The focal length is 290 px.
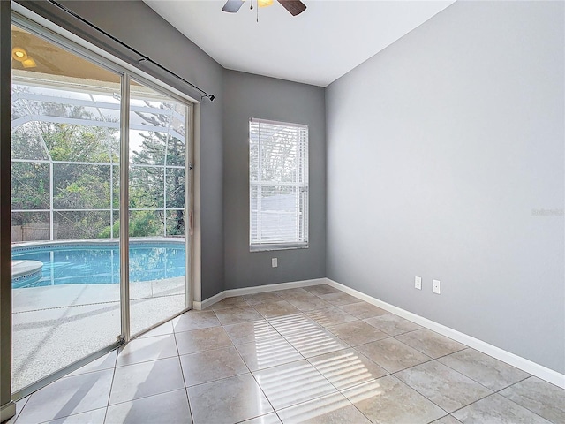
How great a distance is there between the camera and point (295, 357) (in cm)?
217

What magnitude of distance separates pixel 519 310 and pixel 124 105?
3286 millimetres

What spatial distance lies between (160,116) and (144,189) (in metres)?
0.72

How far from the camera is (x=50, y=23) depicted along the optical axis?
174cm

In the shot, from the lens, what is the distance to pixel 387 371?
1.97 meters

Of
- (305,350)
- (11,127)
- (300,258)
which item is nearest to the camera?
(11,127)

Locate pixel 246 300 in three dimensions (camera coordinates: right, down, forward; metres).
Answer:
(-0.42, 1.04, 3.45)

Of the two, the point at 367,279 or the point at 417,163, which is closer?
the point at 417,163

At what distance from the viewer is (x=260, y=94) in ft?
12.3

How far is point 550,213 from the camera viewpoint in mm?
1847

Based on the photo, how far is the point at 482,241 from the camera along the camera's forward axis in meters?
2.23

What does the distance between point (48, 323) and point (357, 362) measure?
6.83 feet

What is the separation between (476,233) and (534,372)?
0.96 m

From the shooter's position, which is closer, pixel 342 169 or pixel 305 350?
pixel 305 350

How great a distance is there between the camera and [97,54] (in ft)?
6.93

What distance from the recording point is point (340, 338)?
246 centimetres

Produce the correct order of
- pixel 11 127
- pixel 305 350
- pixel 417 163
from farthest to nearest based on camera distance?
pixel 417 163
pixel 305 350
pixel 11 127

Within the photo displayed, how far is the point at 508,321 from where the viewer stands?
2074mm

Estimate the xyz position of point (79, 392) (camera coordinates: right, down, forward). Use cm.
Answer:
(-121, 107, 174)

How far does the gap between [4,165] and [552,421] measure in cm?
315

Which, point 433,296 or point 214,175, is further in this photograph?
point 214,175

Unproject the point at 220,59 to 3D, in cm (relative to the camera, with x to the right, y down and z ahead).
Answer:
(-71, -173, 334)

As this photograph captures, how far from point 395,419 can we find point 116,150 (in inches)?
101
